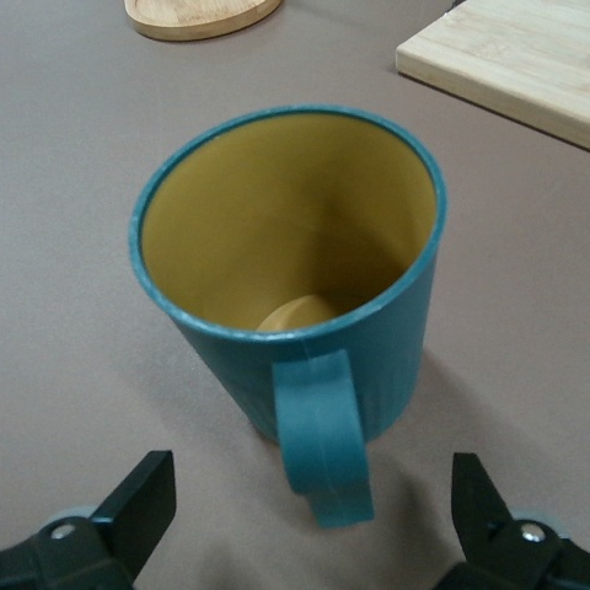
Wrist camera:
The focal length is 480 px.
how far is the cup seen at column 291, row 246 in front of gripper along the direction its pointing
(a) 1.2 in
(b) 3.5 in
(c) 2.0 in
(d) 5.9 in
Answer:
a
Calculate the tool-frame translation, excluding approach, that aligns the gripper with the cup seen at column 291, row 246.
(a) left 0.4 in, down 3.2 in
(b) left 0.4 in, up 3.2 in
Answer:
b
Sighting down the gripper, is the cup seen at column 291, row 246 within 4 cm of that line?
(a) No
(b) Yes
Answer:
a
